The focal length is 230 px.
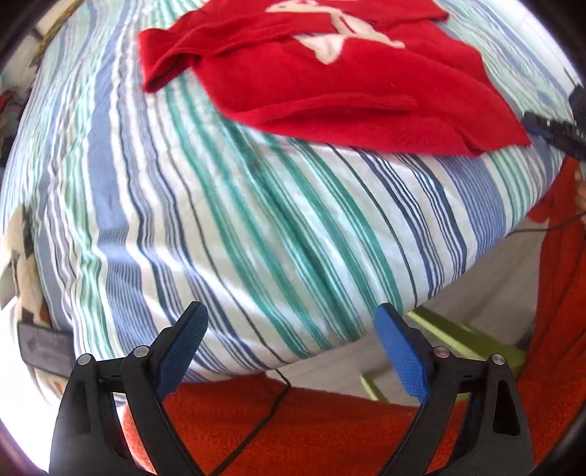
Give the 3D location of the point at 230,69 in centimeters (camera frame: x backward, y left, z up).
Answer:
(-18.6, 6.4, 18.6)

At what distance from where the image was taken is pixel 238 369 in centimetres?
16.2

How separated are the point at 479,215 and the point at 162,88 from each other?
365 millimetres

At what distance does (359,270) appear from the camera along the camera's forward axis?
15.1 cm

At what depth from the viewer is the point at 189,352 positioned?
0.281 feet

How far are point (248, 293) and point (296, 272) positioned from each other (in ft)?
0.123

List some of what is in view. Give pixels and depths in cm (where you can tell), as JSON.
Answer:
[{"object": "orange fuzzy fabric", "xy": [311, 421]}, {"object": "striped bed cover", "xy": [256, 220], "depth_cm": 16.5}, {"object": "small red sweater", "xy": [330, 73], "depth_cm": 17.4}]

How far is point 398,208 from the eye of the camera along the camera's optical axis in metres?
0.149

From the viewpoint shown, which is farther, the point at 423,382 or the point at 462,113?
the point at 462,113

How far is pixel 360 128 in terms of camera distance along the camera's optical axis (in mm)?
155

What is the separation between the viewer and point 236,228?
168 millimetres

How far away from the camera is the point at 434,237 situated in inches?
5.78

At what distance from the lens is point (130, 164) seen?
0.625 feet

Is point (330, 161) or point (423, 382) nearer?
point (423, 382)

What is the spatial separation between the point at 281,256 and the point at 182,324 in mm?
87

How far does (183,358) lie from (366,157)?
0.566 feet

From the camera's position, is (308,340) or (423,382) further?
(308,340)

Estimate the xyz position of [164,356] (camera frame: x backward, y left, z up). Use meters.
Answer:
(-0.065, 0.045, -0.043)
